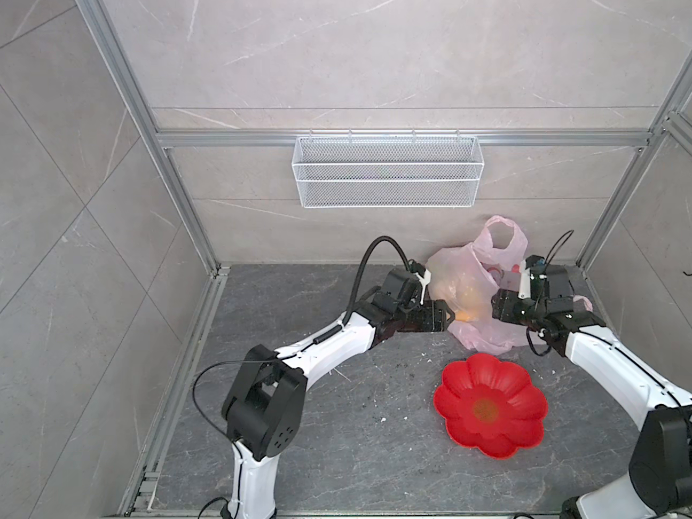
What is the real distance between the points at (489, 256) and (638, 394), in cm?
61.1
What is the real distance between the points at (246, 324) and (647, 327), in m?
1.060
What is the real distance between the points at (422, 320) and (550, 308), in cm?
24.6
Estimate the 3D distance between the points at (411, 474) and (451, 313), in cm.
35.7
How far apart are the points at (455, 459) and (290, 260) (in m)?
0.782
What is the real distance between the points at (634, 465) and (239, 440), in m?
0.522
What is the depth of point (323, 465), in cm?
84.5
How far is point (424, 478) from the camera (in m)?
0.831
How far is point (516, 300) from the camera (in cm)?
80.5
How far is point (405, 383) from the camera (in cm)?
97.5
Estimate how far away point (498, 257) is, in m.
1.071
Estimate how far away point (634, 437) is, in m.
0.888
